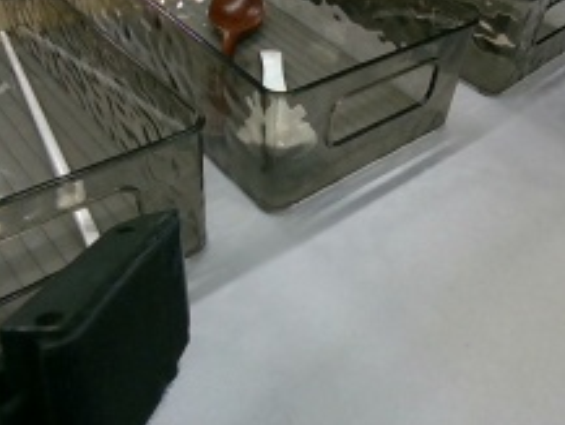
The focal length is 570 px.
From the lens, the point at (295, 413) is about 22.9 cm away.
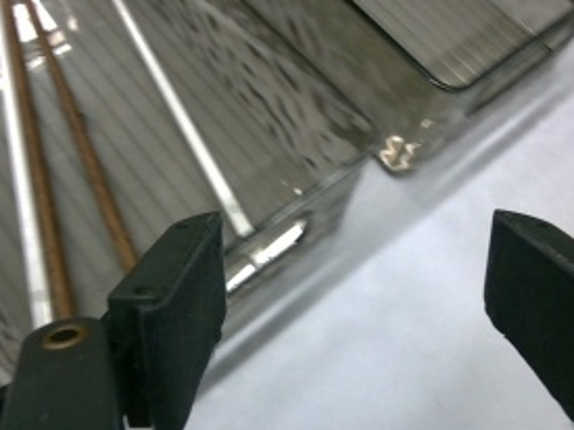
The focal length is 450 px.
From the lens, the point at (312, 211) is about 16.9 cm away.
